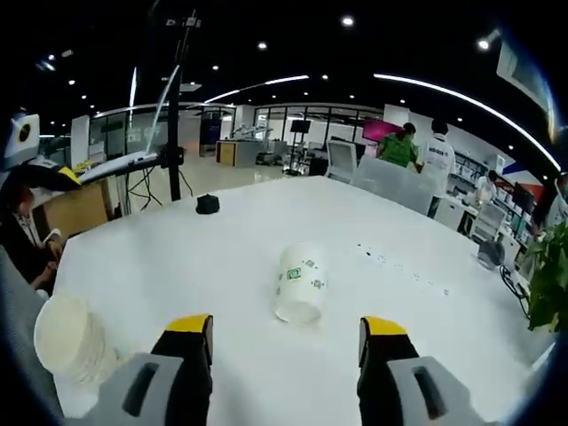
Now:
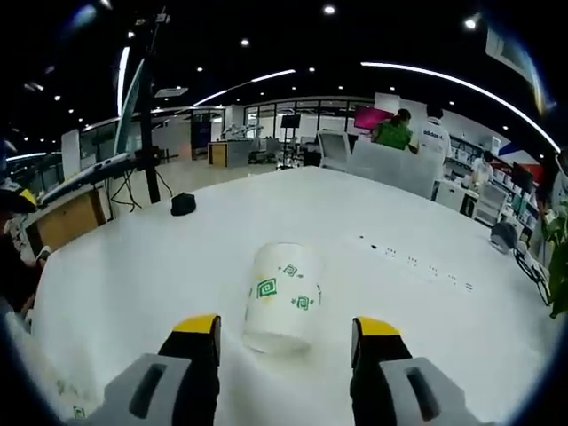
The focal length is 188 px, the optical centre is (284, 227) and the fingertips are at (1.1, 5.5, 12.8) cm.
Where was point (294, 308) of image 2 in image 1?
[312, 287]
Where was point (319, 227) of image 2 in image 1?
[326, 234]
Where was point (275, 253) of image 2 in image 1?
[300, 250]
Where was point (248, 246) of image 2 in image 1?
[269, 247]
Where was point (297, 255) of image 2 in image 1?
[315, 253]
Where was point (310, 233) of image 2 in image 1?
[318, 239]
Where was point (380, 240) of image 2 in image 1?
[375, 249]
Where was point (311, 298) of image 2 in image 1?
[323, 282]
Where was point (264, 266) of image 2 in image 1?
[292, 259]
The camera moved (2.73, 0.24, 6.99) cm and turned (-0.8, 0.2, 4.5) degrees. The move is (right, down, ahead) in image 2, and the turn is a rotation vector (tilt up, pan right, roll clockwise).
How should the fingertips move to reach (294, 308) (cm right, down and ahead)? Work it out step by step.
Same point in image 1: (312, 287)
Lens distortion: small
Corrected for the turn = (312, 287) rotated by (0.8, -0.2, -4.5) degrees = (316, 282)
Disparity in y = 282 - 308 = -26 px
Pixels from centre = 282 - 227 = 55 px
Depth = (focal length * move down - pixels from centre * move ahead) / disparity = (188 * 0.24 - 55 * 6.99) / (-26) = (45.12 - 384.45) / (-26) = -339.33 / (-26) = 13.1 cm
Right of the camera ~ 0.7 cm
Down from the camera ~ 5.9 cm
Offset = (right, down, depth) - fingertips = (0.7, 5.9, 13.1) - (1.1, 5.5, 12.8) = (-0.4, 0.4, 0.3) cm
Between the fingers? yes
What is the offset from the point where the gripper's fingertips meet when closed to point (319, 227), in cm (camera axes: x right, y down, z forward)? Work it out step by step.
Same point in image 1: (326, 234)
Lens distortion: small
Corrected for the turn = (326, 234) rotated by (0.8, -0.2, -4.5) degrees = (326, 228)
Disparity in x = 326 - 319 = 7 px, too small to triangulate
Depth ~ 34.8 cm
Right of the camera = (x - centre x) * depth / focal length = (319 - 284) * 34.8 / 188 = 6.5 cm
Down from the camera = (y - centre y) * depth / focal length = (227 - 227) * 34.8 / 188 = 0.0 cm
Offset = (right, down, depth) - fingertips = (6.5, 0.0, 34.8) - (1.1, 5.5, 12.8) = (5.4, -5.5, 22.0) cm
Between the fingers? no
